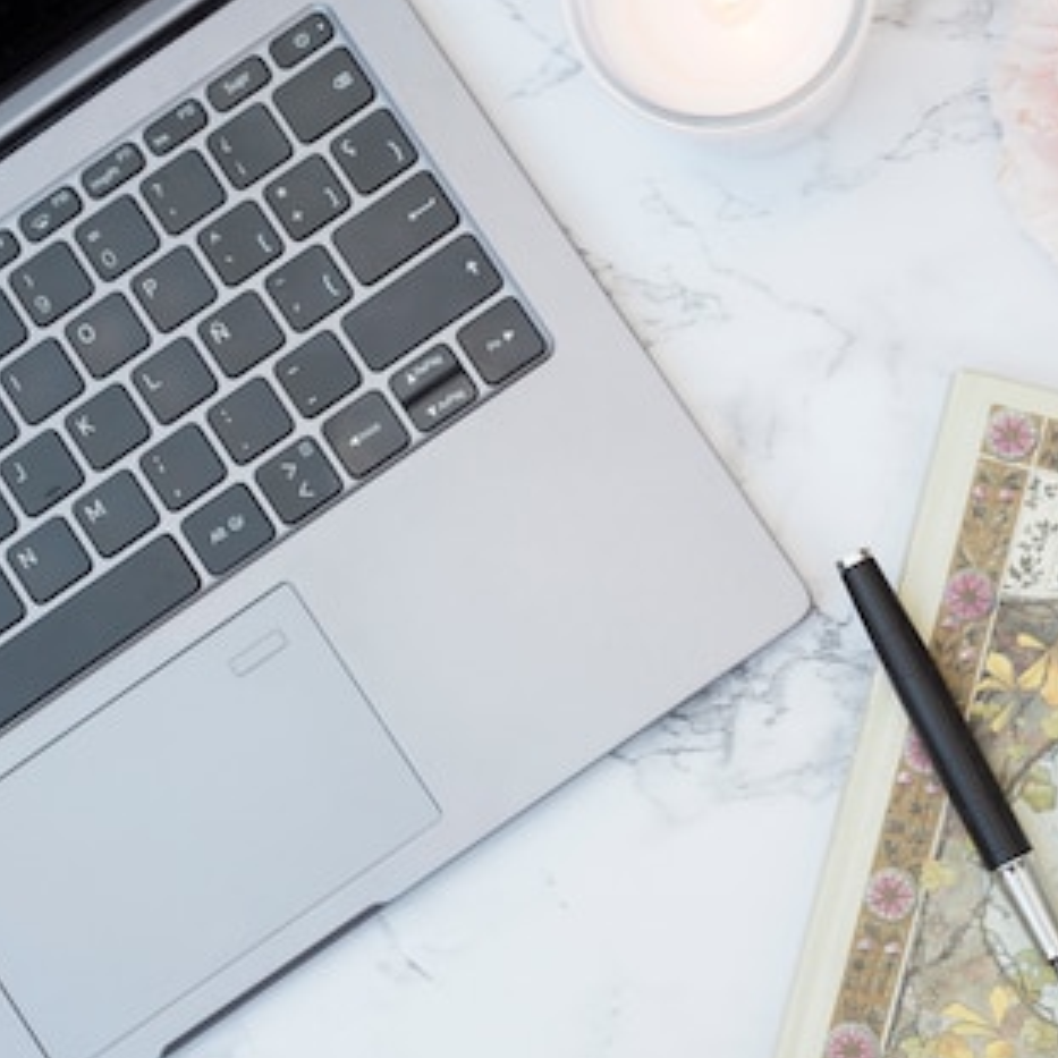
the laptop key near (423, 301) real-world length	3.6 cm
